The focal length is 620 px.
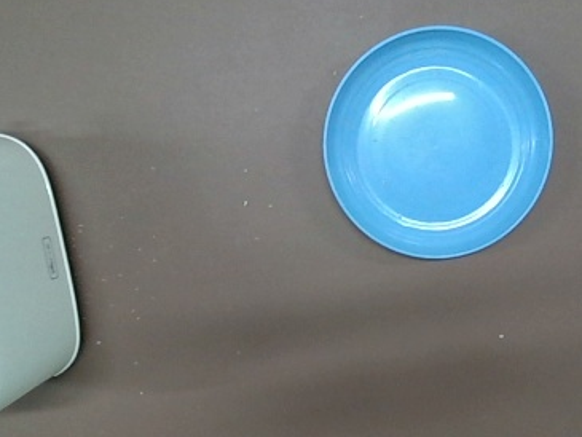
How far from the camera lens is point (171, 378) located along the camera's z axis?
1.986 ft

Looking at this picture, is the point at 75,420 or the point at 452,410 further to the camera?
the point at 75,420

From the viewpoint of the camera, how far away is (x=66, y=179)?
0.599m

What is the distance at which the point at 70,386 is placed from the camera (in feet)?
2.027

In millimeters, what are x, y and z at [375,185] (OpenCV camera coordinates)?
(77, -29, 558)

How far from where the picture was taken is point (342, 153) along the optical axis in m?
0.553

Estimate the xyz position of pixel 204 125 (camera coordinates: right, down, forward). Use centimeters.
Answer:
(-7.7, -8.4, 58.0)

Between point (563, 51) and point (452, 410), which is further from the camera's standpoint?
point (452, 410)

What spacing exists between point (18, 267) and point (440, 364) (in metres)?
0.379

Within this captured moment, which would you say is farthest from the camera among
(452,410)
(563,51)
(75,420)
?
(75,420)

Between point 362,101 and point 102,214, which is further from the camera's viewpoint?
point 102,214

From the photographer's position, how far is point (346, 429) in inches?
23.20

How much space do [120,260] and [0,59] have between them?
0.209 meters

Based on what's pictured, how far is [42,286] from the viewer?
543 millimetres

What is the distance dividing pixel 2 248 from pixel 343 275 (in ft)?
0.933

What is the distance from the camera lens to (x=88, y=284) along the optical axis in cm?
60.6

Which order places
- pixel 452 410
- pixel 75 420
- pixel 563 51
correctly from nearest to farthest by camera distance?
pixel 563 51
pixel 452 410
pixel 75 420

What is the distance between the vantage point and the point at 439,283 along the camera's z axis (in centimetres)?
56.6

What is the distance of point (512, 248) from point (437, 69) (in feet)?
0.575

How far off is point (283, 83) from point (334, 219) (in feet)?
0.427

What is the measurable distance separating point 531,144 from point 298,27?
0.754 feet

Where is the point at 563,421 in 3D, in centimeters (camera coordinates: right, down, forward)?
(26.4, 19.7, 56.3)

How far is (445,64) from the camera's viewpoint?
53.9 cm
